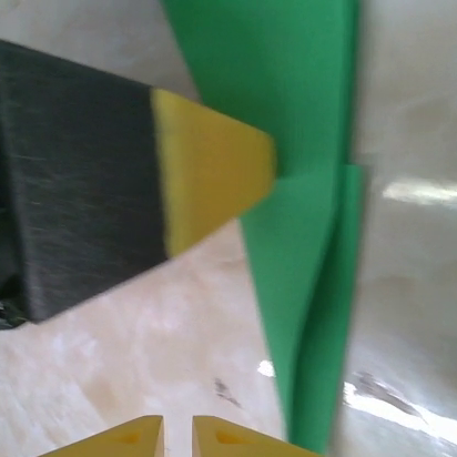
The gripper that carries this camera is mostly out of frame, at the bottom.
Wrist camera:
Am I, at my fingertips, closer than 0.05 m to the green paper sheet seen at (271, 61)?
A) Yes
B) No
B

